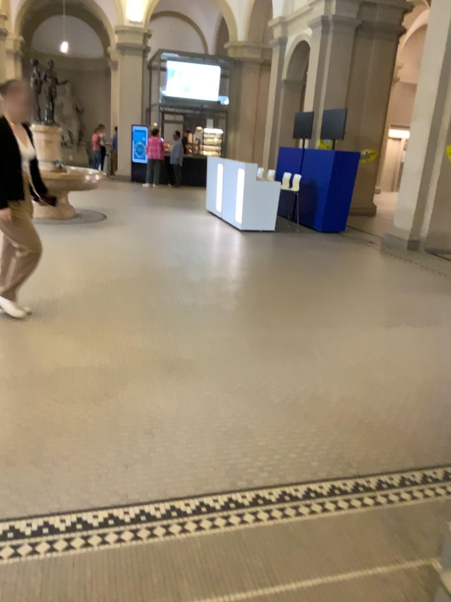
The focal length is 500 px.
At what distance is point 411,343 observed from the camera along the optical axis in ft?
13.4

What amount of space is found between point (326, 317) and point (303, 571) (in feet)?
9.59

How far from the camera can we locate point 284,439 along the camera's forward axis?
8.50ft

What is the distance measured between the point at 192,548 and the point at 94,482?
0.56m

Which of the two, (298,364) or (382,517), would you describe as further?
(298,364)

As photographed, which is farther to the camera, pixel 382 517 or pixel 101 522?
pixel 382 517

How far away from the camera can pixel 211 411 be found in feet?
9.22

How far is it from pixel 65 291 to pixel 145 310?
84cm

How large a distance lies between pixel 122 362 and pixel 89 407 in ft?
1.96

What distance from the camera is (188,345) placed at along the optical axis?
145 inches

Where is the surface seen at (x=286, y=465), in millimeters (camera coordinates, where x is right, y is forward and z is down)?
(286, 2377, 791)

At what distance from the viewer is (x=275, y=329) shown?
13.6 ft

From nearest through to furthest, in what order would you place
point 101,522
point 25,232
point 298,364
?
1. point 101,522
2. point 298,364
3. point 25,232

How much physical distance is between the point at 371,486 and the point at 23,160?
3.14 metres

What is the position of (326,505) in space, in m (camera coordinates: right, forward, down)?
(0.43, 2.13, 0.88)

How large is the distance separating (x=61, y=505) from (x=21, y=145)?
2.64 m

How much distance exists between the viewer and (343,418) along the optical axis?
284 centimetres

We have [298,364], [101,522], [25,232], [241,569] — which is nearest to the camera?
[241,569]

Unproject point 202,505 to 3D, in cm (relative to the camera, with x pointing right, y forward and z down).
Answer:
(-10, 207, 86)

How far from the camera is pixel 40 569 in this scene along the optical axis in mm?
1707

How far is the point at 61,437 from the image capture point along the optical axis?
2.46 metres

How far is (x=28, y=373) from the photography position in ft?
10.1
